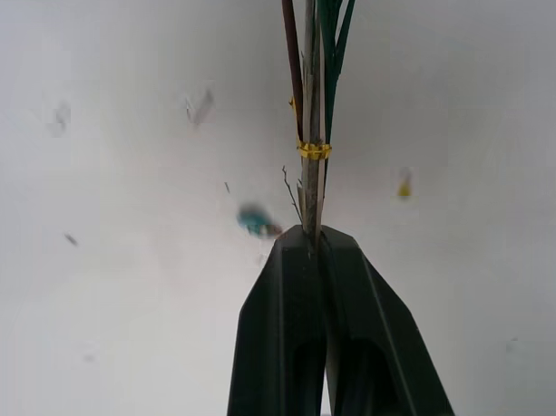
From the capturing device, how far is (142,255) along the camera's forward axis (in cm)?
18.3

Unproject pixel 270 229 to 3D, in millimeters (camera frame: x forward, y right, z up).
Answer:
(176, -4, -11)

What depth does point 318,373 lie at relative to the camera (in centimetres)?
6.6

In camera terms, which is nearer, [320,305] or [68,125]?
[320,305]

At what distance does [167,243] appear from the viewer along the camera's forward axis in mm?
182

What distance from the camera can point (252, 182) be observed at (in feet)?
0.565

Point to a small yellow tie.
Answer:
[315, 149]

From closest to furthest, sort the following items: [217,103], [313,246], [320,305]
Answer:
[320,305] → [313,246] → [217,103]

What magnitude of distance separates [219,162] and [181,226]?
38 mm

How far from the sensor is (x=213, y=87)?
0.518ft

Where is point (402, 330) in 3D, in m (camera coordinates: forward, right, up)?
(0.065, 0.023, -0.022)

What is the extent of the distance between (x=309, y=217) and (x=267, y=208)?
0.085 metres

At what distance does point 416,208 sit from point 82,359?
19.3 cm

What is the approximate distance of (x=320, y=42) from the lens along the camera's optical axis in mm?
80

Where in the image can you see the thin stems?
[313, 129]

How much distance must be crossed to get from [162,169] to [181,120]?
26mm

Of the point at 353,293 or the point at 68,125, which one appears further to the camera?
the point at 68,125

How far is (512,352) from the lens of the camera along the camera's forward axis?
17.9 centimetres

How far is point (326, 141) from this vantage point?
87 mm
